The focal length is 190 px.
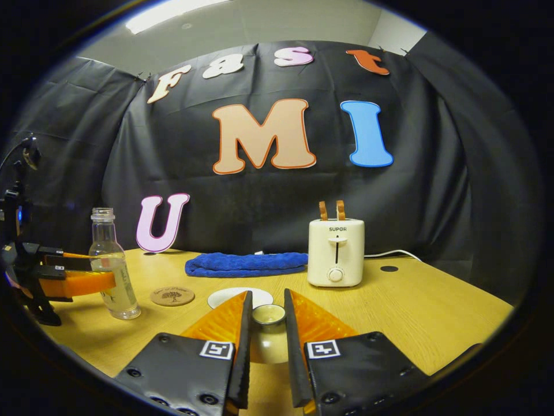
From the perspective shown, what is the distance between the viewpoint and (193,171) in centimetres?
72.7

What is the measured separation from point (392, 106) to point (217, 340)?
2.980 feet

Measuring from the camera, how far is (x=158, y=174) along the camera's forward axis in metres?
0.771

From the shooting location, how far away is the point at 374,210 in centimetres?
58.1

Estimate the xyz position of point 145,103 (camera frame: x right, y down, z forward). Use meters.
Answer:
(-0.871, -0.815, 0.814)

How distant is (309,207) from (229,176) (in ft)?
1.095

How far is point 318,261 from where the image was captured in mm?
392

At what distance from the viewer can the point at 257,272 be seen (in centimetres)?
48.0

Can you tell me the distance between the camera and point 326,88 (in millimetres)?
623

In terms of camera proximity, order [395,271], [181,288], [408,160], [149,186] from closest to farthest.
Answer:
1. [181,288]
2. [395,271]
3. [408,160]
4. [149,186]

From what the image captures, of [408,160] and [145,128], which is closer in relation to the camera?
[408,160]

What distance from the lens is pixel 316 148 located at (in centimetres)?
63.6

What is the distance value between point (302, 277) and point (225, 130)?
26.52 inches

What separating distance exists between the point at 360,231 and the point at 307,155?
1.289 ft

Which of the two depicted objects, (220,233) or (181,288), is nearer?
(181,288)

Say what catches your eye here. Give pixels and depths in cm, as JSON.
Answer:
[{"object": "round cork coaster", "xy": [172, 296], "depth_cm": 29.4}, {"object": "teacup lid", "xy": [268, 315], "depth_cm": 11.3}, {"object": "bottle", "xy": [124, 296], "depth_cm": 17.8}]

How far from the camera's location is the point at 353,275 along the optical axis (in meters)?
0.358

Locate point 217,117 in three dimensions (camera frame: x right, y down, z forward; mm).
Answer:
(-255, -451, 686)
